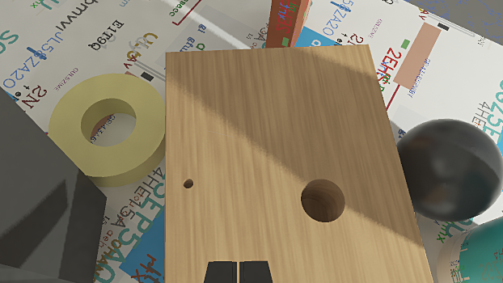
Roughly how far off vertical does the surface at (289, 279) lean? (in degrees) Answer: 90
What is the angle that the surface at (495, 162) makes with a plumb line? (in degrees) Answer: 63
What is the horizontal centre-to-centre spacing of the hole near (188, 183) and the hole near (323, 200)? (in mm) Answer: 57
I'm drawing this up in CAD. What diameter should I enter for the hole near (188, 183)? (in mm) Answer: 4
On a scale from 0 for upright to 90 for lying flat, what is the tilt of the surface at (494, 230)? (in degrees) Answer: 0
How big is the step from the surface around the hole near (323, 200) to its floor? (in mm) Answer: 30
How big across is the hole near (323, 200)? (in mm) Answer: 19
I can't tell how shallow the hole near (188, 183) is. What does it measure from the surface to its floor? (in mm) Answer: 6
